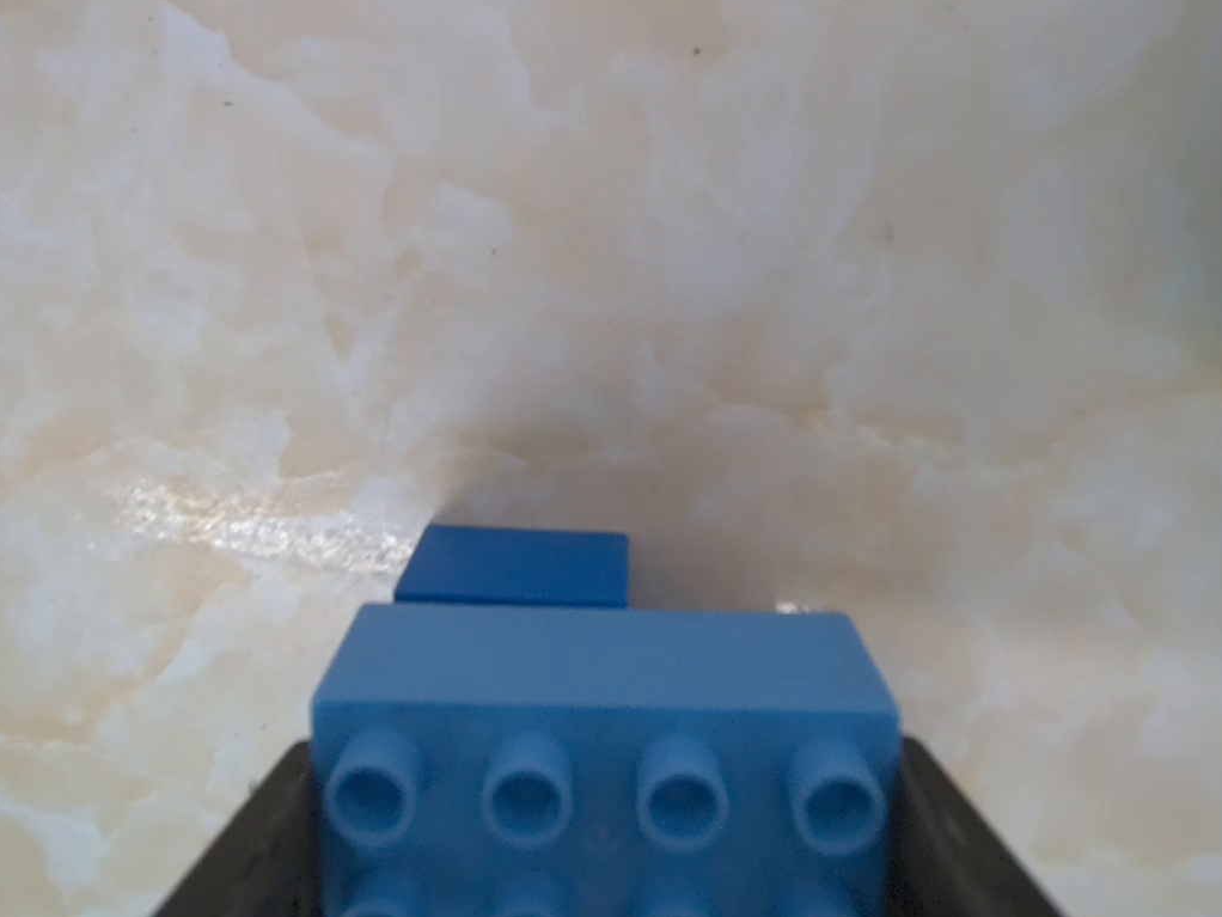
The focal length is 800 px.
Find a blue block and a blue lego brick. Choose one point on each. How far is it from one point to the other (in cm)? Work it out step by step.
Blue block: pixel (606, 790), depth ≈ 8.1 cm
Blue lego brick: pixel (471, 566), depth ≈ 11.2 cm
Offset across the image ≈ 2.3 cm
Depth offset = 11.2 - 8.1 = 3.1 cm
Straight-line distance = √(offset across the image² + depth offset²) = √(2.3² + 3.1²) = 3.9 cm
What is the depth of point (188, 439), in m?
0.12
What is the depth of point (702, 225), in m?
0.12
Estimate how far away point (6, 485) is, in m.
0.13
